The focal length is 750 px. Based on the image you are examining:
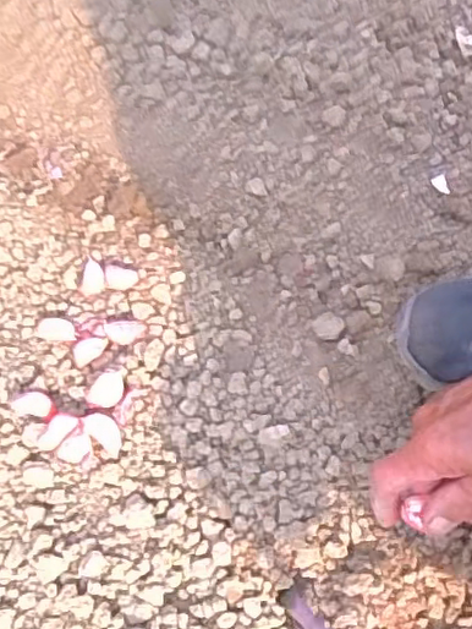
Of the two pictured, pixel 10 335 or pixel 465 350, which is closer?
pixel 465 350

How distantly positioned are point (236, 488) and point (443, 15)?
0.46 metres

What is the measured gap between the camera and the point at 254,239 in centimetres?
59.7

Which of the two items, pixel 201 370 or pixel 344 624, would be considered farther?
pixel 201 370

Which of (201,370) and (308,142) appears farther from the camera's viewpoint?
(308,142)

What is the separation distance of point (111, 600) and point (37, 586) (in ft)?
0.17

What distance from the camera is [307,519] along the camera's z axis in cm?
51.0

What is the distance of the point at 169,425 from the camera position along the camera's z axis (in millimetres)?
544

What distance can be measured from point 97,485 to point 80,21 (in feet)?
1.35

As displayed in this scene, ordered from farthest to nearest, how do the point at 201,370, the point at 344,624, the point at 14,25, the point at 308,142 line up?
the point at 14,25 → the point at 308,142 → the point at 201,370 → the point at 344,624

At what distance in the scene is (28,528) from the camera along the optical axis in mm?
520

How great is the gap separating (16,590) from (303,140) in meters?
0.41

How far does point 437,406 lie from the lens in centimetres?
44.1

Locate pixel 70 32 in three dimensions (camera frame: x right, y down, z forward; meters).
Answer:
(-0.145, -0.246, 0.679)

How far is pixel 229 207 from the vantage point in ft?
2.00

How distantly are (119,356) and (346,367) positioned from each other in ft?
0.56

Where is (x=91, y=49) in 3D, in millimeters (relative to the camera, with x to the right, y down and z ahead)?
(-126, -231, 676)

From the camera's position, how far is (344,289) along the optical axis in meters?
0.58

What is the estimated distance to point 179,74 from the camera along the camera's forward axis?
2.181 ft

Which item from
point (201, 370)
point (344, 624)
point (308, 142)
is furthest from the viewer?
point (308, 142)

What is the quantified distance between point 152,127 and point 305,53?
5.80 inches

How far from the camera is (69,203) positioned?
2.014 ft

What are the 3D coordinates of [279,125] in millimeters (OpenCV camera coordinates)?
(37, -159, 645)
